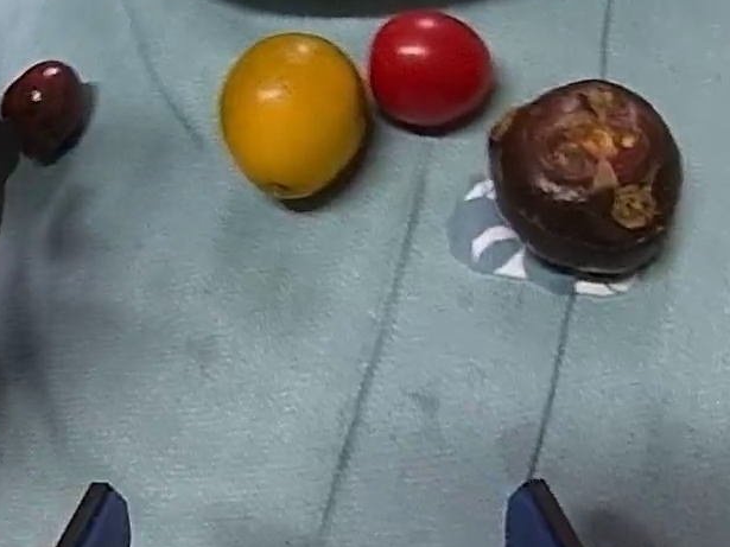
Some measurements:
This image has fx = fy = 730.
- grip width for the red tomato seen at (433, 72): 3.1 centimetres
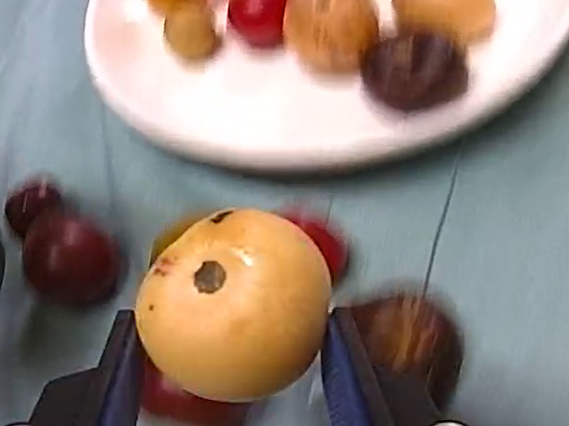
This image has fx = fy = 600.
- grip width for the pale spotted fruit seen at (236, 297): 3.7 centimetres
